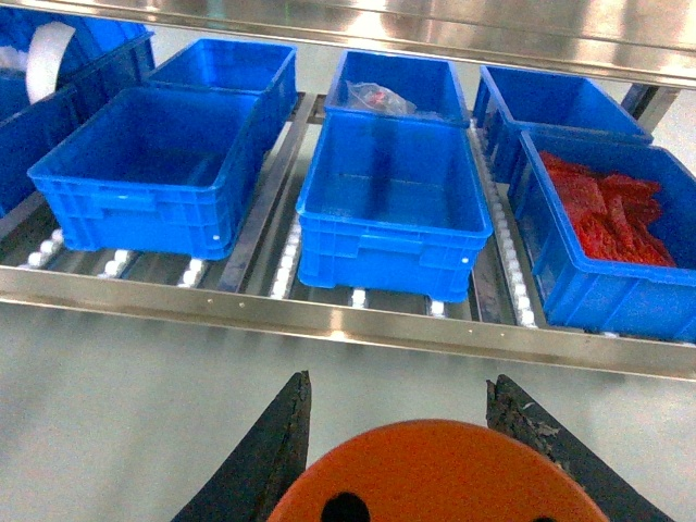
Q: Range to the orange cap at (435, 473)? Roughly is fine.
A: 6 centimeters.
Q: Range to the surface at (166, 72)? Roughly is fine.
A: 119 centimeters.
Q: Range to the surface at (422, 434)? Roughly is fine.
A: 7 centimeters.
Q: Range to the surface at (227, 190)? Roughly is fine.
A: 81 centimeters.
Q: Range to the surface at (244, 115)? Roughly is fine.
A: 107 centimeters.
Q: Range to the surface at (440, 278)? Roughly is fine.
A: 79 centimeters.
